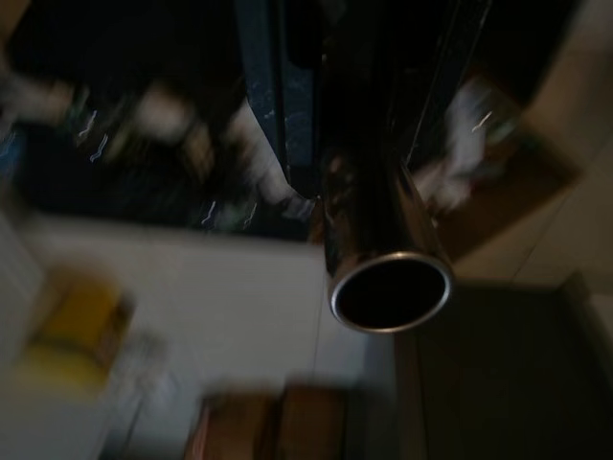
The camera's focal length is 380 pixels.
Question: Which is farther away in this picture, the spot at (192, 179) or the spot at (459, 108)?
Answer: the spot at (192, 179)

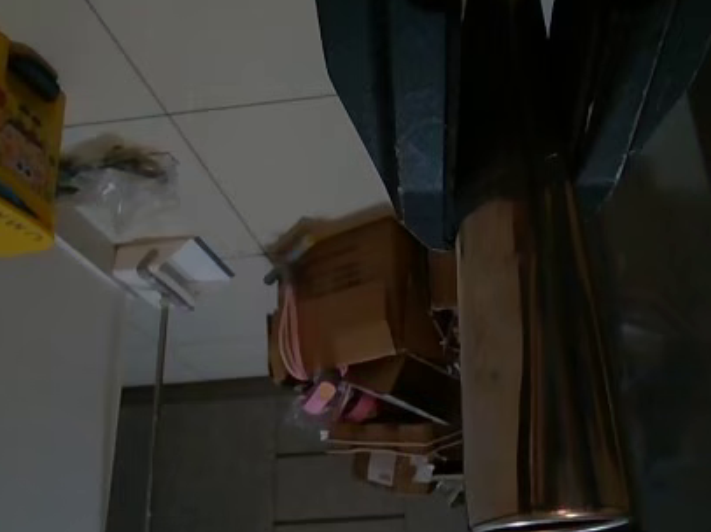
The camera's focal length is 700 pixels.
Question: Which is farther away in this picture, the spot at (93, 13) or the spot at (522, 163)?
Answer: the spot at (93, 13)

